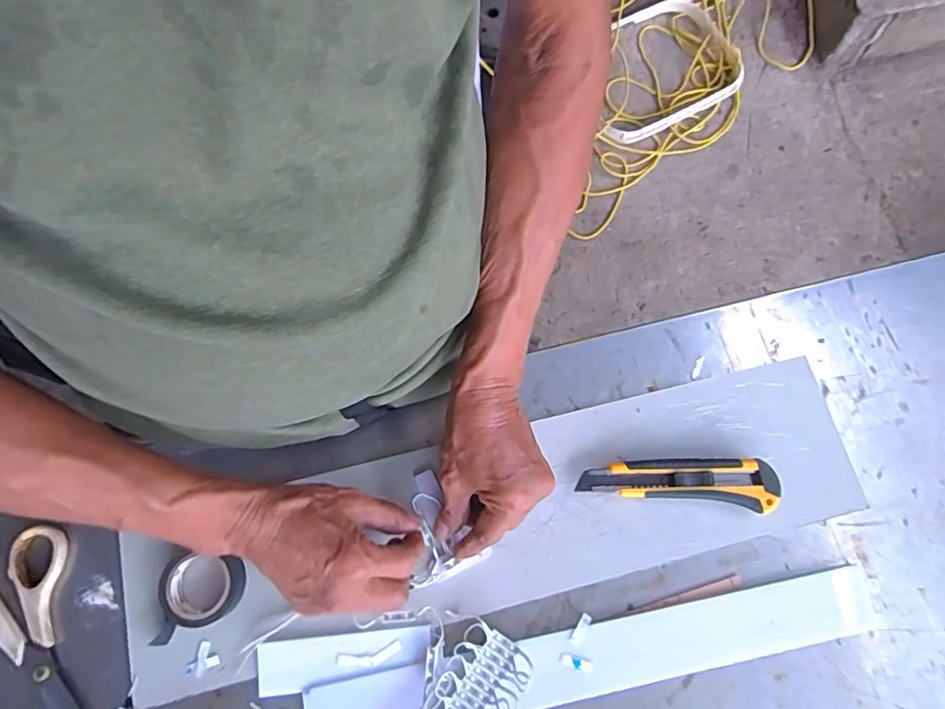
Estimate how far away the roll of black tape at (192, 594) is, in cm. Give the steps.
Edge pixels: (158, 592), (244, 592)
Physical span across the view: about 6.7 cm
Apparent span = 244 - 158 = 86 px
Focal length: about 550 px
Depth = focal length * physical span / apparent span = 550 * 6.7 / 86 = 42.8 cm
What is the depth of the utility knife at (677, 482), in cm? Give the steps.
Edge pixels: (581, 474), (780, 498)
Physical span across the view: about 16.8 cm
Apparent span = sqrt((780 - 581)^2 + (498 - 474)^2) = 200 px
Depth = focal length * physical span / apparent span = 550 * 16.8 / 200 = 46.2 cm
